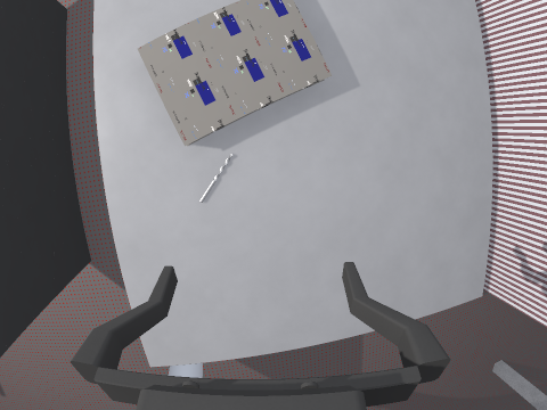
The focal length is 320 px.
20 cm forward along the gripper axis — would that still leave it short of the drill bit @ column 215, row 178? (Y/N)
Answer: Y.
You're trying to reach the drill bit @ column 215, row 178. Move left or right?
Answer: Left.
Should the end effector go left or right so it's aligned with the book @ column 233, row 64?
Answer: Left.
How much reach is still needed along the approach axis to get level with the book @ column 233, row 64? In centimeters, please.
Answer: 29.4 cm.
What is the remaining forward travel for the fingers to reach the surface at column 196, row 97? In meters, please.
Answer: 0.273 m.
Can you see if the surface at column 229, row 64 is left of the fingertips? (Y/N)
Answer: Y.
